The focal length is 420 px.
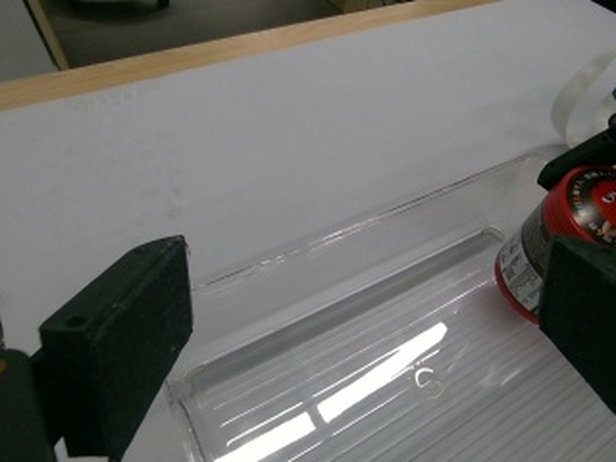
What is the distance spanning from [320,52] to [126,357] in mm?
460

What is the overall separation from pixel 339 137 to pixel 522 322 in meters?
0.215

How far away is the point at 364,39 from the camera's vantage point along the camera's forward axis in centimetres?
49.7

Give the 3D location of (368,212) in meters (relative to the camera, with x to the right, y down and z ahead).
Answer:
(0.048, -0.014, 0.329)

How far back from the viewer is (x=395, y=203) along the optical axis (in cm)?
33.7

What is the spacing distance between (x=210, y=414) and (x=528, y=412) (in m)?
0.182

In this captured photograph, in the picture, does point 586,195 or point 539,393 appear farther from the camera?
point 539,393

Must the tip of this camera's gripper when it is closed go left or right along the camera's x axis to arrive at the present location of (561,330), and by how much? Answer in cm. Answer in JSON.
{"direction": "right", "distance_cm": 4.0}

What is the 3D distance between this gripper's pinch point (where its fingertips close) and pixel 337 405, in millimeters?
154

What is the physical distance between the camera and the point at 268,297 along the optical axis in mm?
278

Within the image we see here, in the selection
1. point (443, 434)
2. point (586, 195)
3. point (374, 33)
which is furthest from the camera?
point (374, 33)

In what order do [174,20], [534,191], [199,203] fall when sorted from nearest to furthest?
[199,203], [534,191], [174,20]

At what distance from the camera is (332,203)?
33.3 cm

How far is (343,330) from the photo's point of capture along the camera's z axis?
26.6 centimetres

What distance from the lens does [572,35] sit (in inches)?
21.15

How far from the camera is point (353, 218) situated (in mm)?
324

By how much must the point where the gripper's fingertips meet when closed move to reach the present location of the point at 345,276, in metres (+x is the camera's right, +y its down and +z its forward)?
(0.013, 0.024, 0.178)

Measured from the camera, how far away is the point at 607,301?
0.072 m

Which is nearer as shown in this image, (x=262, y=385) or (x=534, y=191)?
(x=262, y=385)

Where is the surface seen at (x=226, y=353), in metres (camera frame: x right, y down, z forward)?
(-0.049, 0.074, 0.253)

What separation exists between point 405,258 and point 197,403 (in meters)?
0.167

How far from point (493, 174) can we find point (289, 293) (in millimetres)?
215

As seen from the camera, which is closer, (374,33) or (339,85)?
(339,85)

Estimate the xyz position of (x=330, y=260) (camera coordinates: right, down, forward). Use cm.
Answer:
(1.6, 2.1, 29.8)

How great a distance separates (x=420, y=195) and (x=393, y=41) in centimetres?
25.3

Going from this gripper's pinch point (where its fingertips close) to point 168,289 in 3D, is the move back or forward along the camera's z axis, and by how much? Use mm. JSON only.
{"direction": "back", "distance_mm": 27}

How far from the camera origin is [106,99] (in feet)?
1.307
